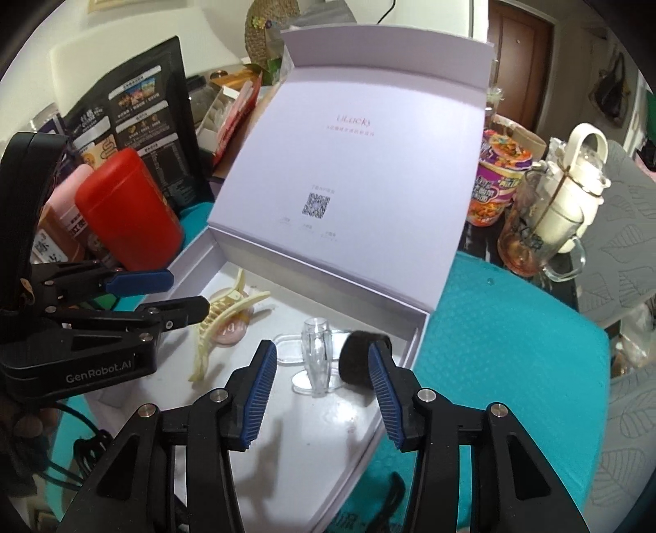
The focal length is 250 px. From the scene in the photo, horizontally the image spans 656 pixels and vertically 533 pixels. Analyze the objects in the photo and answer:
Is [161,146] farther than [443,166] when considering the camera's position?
Yes

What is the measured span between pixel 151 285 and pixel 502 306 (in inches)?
12.32

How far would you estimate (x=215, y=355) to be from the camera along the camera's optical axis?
21.2cm

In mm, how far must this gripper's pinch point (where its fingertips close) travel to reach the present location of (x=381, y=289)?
66

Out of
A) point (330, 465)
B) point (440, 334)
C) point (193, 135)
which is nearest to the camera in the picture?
point (330, 465)

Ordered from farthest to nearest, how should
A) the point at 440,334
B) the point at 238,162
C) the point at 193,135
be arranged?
the point at 193,135, the point at 238,162, the point at 440,334

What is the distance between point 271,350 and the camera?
108mm

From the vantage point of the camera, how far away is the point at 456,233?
0.517 ft

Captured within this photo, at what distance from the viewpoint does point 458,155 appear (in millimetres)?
160

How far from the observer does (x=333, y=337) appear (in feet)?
0.702

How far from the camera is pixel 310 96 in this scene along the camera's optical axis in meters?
0.211

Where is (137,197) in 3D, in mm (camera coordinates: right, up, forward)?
(-206, 91, 215)

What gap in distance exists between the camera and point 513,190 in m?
0.225

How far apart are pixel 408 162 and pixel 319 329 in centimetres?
15.8

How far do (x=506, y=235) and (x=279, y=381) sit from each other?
30.0 centimetres

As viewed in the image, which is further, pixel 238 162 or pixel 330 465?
pixel 238 162

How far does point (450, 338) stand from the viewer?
7.87 inches

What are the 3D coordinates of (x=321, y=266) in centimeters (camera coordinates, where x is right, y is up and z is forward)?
(-0.1, 1.0, 18.9)

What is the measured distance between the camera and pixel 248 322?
225 millimetres

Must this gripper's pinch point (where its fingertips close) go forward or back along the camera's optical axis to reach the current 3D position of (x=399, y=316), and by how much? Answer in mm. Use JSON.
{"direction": "forward", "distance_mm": 52}

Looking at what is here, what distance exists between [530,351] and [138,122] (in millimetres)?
516

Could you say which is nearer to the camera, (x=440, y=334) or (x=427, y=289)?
(x=427, y=289)

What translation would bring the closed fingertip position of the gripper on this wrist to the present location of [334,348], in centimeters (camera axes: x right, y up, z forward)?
(0.9, -2.2, 7.9)

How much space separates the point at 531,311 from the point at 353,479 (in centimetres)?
23.0

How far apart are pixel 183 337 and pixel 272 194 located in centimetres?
16.5

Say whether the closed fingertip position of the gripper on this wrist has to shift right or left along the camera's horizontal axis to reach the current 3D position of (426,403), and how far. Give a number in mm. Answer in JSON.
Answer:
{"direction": "right", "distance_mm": 32}

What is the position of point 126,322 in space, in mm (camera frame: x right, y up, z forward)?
(-95, -21, 94)
